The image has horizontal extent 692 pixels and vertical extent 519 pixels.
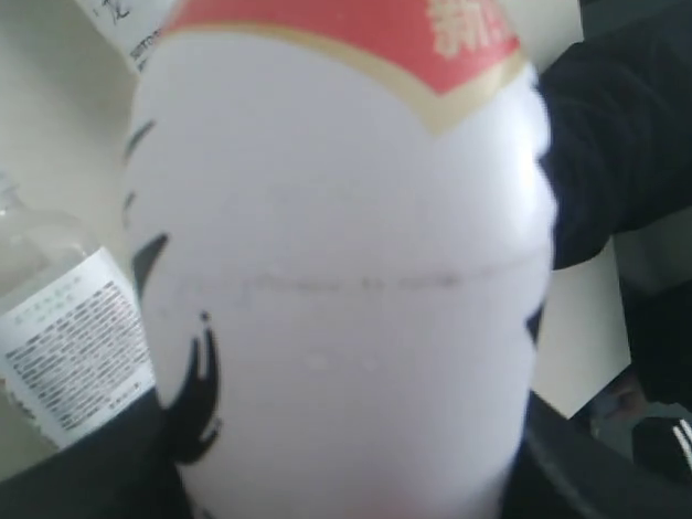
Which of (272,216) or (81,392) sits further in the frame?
(81,392)

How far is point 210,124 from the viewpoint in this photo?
0.06m

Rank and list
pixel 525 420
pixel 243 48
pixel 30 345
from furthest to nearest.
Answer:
pixel 30 345 → pixel 525 420 → pixel 243 48

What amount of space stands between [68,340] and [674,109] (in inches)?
20.81

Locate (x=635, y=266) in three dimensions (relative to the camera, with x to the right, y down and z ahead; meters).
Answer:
(0.400, 0.009, 0.763)

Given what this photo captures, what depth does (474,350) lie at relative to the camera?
66 mm

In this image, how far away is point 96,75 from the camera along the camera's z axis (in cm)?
28.5

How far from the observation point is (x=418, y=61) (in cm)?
5.9

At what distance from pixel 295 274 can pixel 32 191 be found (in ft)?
0.83

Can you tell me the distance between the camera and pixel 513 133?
0.06m

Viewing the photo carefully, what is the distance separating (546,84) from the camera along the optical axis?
506 millimetres

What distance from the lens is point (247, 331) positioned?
65 mm

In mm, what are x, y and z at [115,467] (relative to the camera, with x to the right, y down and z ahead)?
(-28, 25, 69)

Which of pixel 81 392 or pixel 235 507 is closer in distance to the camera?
pixel 235 507

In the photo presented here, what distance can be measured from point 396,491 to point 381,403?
0.034 ft

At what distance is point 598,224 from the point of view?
1.561 feet

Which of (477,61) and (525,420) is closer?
(477,61)

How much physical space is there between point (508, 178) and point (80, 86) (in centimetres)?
27.9

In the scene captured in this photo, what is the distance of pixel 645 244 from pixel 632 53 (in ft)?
1.03

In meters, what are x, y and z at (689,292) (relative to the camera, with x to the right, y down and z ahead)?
(0.451, 0.042, 0.728)

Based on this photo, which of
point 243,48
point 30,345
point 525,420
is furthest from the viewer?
point 30,345

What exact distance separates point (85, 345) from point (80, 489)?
174 millimetres

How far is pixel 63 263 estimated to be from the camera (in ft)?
0.72
